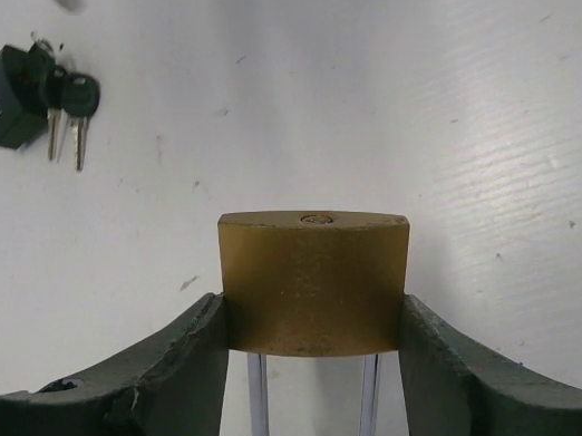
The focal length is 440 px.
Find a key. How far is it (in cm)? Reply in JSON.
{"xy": [81, 88], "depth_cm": 28.5}
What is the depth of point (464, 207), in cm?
18.6
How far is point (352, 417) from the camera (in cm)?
20.5
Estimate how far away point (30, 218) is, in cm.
31.8
